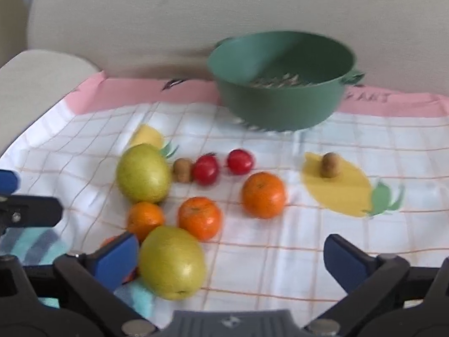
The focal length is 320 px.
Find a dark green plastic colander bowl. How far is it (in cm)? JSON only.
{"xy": [321, 62], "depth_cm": 45.7}
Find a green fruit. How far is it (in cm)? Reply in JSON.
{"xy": [172, 263], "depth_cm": 25.3}
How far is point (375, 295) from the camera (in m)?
0.069
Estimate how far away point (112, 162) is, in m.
0.405
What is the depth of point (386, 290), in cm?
7.0
